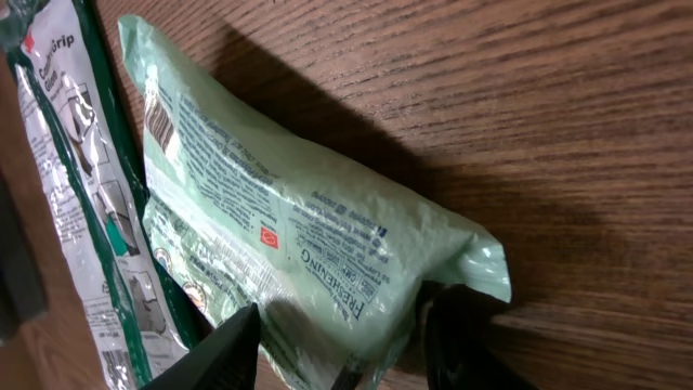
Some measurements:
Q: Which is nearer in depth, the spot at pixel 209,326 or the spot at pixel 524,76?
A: The spot at pixel 524,76
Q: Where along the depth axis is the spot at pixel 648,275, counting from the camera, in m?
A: About 0.066 metres
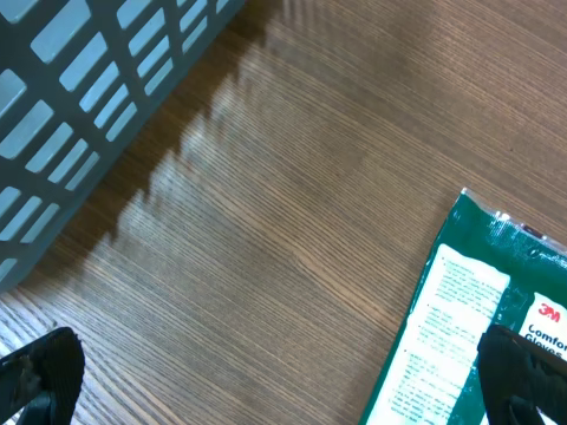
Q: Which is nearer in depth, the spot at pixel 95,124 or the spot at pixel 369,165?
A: The spot at pixel 95,124
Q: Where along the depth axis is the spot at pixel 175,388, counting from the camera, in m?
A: About 0.248 metres
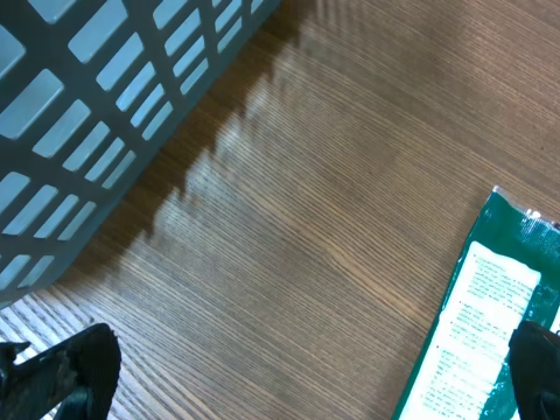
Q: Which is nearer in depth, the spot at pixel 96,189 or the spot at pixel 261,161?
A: The spot at pixel 96,189
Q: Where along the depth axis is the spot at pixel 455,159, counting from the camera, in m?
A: About 0.282 metres
